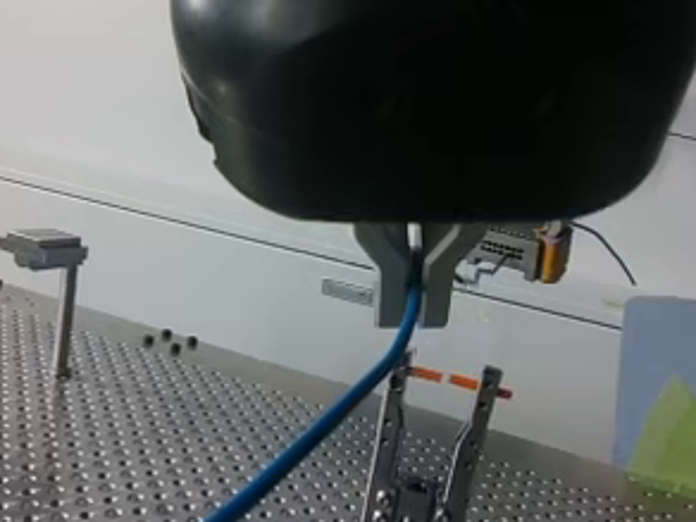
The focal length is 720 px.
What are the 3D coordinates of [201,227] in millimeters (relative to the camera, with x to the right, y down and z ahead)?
(-247, -56, 1225)

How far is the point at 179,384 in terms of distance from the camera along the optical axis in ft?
1.989

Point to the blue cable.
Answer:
(320, 425)

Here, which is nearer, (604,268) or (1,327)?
(1,327)

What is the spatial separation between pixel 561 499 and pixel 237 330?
0.782 meters

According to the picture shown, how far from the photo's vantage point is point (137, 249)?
49.95 inches

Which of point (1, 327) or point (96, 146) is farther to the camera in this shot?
point (96, 146)

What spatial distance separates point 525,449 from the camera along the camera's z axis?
1.962ft

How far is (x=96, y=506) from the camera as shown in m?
0.410

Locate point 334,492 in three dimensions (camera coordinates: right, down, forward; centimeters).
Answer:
(-0.9, 15.3, 47.4)

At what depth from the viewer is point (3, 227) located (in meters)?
1.361

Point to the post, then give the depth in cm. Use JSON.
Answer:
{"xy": [420, 508], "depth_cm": 23.0}

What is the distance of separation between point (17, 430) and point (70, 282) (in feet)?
0.420

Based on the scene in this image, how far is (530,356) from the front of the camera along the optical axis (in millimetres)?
1062

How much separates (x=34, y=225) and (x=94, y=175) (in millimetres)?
191

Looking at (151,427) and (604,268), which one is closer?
(151,427)

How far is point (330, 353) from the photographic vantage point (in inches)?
46.11

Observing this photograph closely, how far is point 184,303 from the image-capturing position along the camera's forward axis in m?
1.250

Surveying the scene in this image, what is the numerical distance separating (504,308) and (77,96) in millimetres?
1047
